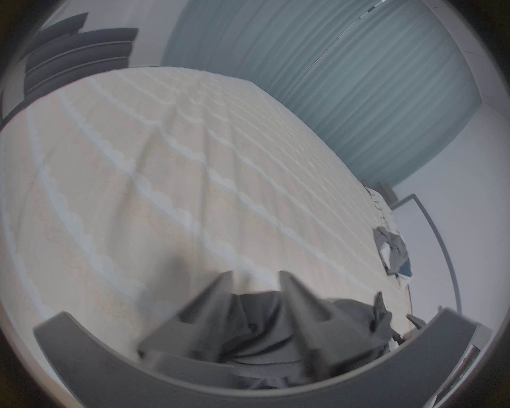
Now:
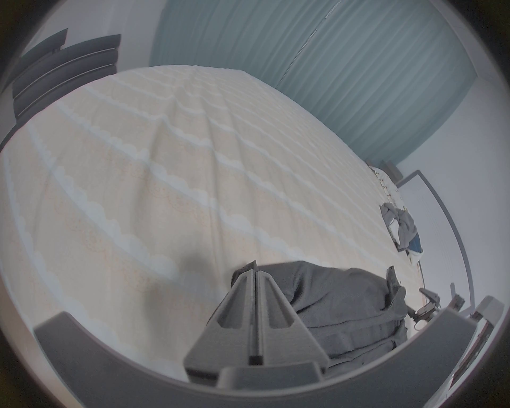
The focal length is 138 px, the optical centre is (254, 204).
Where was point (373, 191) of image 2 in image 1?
[368, 214]
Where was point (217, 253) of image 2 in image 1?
[196, 283]
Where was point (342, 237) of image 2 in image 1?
[333, 265]
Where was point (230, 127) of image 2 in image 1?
[228, 140]
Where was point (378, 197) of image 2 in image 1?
[372, 220]
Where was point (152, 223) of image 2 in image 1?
[129, 244]
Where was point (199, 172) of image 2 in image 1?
[186, 190]
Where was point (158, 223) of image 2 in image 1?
[136, 244]
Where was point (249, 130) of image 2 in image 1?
[247, 146]
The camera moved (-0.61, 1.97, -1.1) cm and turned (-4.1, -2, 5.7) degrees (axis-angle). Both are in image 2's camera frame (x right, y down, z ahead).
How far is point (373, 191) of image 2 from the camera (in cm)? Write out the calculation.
Same point in image 1: (368, 214)
Lens distortion: too large to triangulate
Estimated depth ~ 62.0 cm
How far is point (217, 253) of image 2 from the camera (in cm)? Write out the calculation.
Same point in image 1: (196, 283)
Lens distortion: too large to triangulate
Estimated depth ~ 12.1 cm
